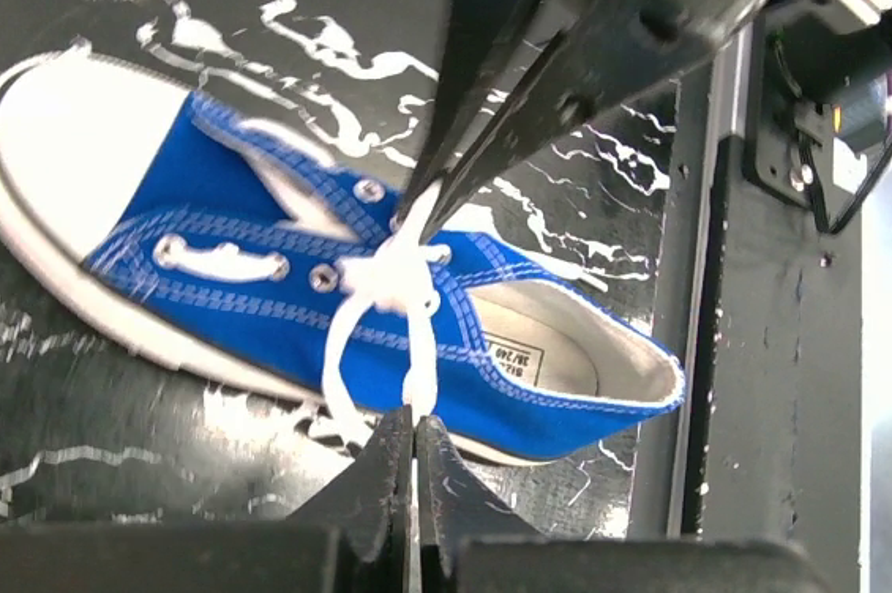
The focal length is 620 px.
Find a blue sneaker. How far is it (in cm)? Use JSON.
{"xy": [206, 234], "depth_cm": 20.0}
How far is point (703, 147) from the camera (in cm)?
39.4
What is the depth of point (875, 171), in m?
0.393
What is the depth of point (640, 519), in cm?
30.0
